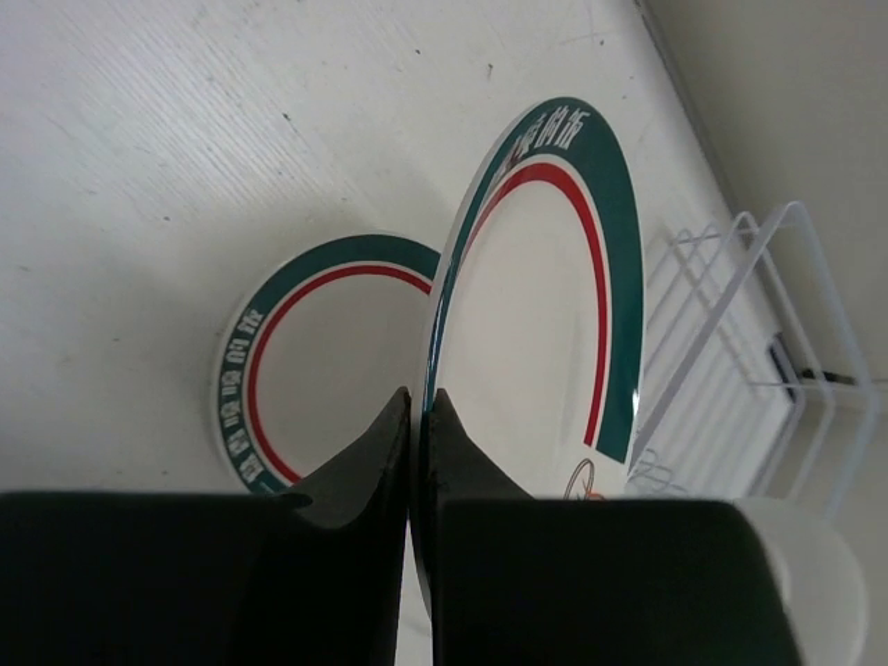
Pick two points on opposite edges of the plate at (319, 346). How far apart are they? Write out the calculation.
True size: about 17.5 cm
Edge pixels: (220, 449), (424, 246)
Size in pixels = sqrt((424 - 220)^2 + (449 - 246)^2) = 288 px
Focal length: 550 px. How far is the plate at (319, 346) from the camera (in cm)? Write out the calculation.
Depth = focal length * true size / size in pixels = 550 * 17.5 / 288 = 33.4 cm
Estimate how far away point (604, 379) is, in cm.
26.1
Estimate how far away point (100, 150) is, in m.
0.272
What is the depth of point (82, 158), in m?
0.268
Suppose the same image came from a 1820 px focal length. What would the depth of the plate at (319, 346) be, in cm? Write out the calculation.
Depth = focal length * true size / size in pixels = 1820 * 17.5 / 288 = 110.6 cm
